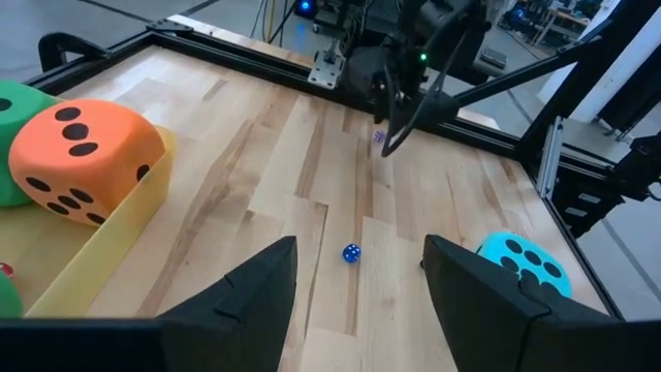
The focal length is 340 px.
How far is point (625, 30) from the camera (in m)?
0.50
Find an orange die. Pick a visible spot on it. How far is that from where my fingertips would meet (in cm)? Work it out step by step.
Where the fingertips would meet: pixel (364, 247), depth ~ 11.0 cm
Orange die: pixel (88, 148), depth ~ 24.5 cm
Ahead = object depth - fingertip depth = 24.5 - 11.0 = 13.5 cm
Right of the fingertips ~ -19.2 cm
Down from the fingertips ~ -4.9 cm
Straight-line distance = sqrt(ahead**2 + right**2 + down**2) = sqrt(13.5**2 + (-19.2)**2 + (-4.9)**2) = 24.0 cm
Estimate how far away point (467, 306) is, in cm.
7.9
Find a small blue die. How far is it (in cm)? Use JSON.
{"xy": [352, 251], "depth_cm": 34.6}
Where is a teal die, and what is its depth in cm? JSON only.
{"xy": [512, 252], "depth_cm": 30.6}
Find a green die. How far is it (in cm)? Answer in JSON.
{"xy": [26, 101], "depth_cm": 27.2}
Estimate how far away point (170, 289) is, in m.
0.27
